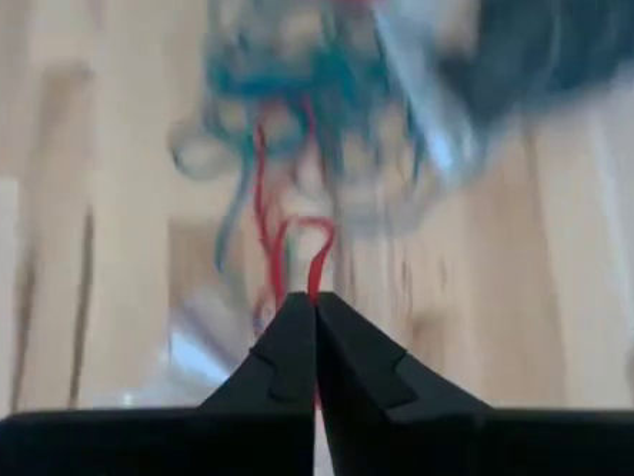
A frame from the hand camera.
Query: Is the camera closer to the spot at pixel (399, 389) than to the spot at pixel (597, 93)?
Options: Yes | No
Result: Yes
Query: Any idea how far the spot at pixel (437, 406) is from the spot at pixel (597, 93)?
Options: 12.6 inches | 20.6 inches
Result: 12.6 inches
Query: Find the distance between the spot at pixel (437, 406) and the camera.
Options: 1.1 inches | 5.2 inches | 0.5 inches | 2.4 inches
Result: 2.4 inches
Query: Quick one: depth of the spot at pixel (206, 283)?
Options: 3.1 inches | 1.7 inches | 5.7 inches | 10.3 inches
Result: 10.3 inches
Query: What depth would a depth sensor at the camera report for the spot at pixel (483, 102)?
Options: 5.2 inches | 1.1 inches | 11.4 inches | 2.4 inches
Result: 11.4 inches
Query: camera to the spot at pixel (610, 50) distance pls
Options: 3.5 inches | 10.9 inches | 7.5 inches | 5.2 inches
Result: 10.9 inches
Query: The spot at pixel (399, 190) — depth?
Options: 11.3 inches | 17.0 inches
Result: 11.3 inches
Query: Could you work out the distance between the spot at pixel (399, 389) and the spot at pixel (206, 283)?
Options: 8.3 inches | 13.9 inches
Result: 8.3 inches
